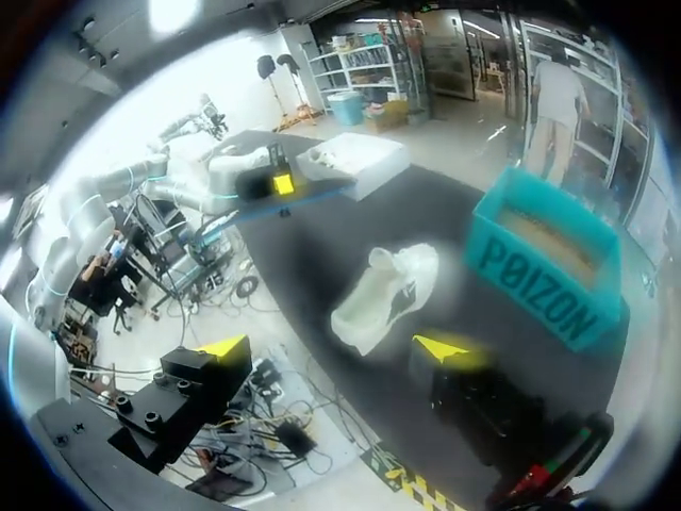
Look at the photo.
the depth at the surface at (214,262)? Approx. 1889 millimetres
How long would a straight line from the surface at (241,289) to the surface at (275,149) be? Approx. 1534 millimetres
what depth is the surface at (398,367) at Approx. 382 millimetres
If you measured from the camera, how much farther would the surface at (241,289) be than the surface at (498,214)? Approx. 1179 millimetres
